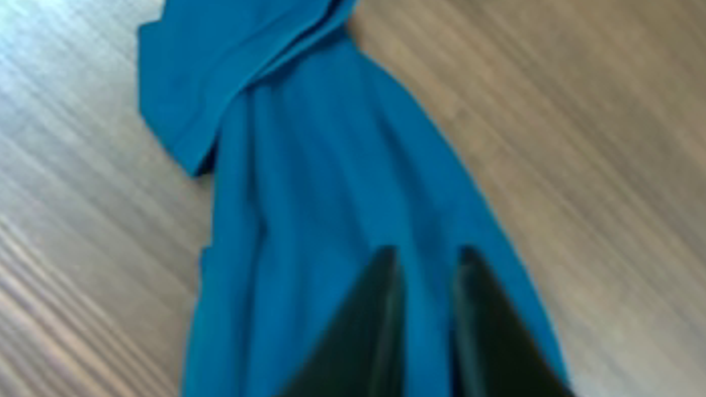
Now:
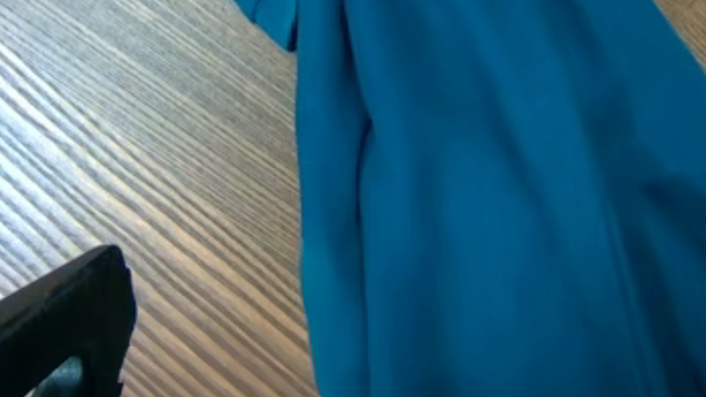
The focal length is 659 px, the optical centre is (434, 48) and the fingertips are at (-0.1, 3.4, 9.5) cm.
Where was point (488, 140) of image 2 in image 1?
[345, 251]
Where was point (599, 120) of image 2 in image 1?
[421, 243]
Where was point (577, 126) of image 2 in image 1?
[407, 244]
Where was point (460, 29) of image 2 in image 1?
[331, 169]
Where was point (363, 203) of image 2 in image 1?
[256, 289]
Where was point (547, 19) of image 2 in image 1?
[390, 167]
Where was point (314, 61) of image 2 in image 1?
[232, 178]
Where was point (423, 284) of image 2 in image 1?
[291, 353]
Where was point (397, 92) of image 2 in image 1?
[284, 210]
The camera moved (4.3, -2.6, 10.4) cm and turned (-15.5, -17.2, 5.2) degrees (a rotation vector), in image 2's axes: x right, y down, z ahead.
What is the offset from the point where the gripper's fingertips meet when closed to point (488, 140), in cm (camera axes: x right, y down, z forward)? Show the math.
Same point in image 1: (345, 251)
Lens distortion: small
Without the rotation = (345, 251) rotated by (15.5, 17.2, -5.2) degrees = (555, 64)
Shift in y = 64 - 140 = -76 px
Pixels from centre = 64 - 48 = 16 px
Depth = (focal length * move down - pixels from centre * move ahead) / shift = (659 * (-2.6) - 16 * 10.4) / (-76) = (-1713.4 - 166.4) / (-76) = -1879.8 / (-76) = 24.7 cm
Right of the camera = (x - centre x) * depth / focal length = (488 - 434) * 24.7 / 659 = 2.0 cm
Down from the camera = (y - centre y) * depth / focal length = (140 - 48) * 24.7 / 659 = 3.4 cm
Offset = (right, down, depth) - fingertips = (2.0, 3.4, 24.7) - (-0.1, 3.4, 9.5) = (2.1, 0.0, 15.2) cm
Between the fingers? no
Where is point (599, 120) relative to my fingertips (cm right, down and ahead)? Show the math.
Same point in image 1: (421, 243)
Lens distortion: small
Without the rotation = (421, 243) rotated by (15.5, 17.2, -5.2) degrees = (631, 54)
Shift in y = 54 - 120 = -66 px
Pixels from centre = 54 - 48 = 6 px
Depth = (focal length * move down - pixels from centre * move ahead) / shift = (659 * (-2.6) - 6 * 10.4) / (-66) = (-1713.4 - 62.4) / (-66) = -1775.8 / (-66) = 26.9 cm
Right of the camera = (x - centre x) * depth / focal length = (599 - 434) * 26.9 / 659 = 6.7 cm
Down from the camera = (y - centre y) * depth / focal length = (120 - 48) * 26.9 / 659 = 2.9 cm
Offset = (right, down, depth) - fingertips = (6.7, 2.9, 26.9) - (-0.1, 3.4, 9.5) = (6.8, -0.5, 17.4) cm
Between the fingers? no
